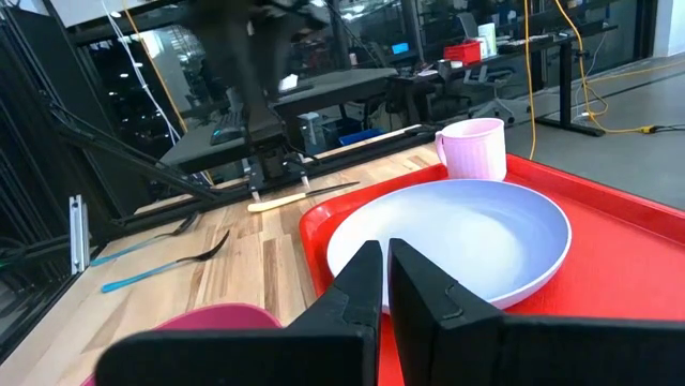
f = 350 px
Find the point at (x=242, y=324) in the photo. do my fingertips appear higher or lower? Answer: higher
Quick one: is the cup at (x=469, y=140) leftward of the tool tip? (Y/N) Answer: N
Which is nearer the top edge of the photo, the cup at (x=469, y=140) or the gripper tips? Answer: the cup at (x=469, y=140)
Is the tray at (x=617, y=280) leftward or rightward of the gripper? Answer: right
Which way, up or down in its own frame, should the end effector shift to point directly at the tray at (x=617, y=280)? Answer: down
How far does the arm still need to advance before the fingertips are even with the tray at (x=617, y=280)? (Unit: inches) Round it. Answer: 6 inches
